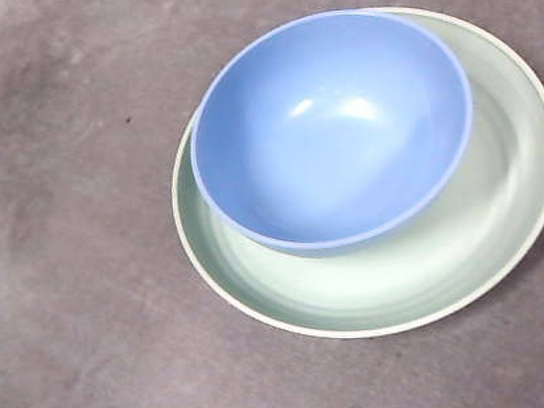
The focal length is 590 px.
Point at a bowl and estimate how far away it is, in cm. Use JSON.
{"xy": [334, 124], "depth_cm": 36.0}
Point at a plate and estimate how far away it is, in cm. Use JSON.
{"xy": [494, 226], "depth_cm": 30.1}
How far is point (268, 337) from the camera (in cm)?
32.9
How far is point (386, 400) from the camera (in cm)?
29.7
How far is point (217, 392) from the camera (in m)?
0.33
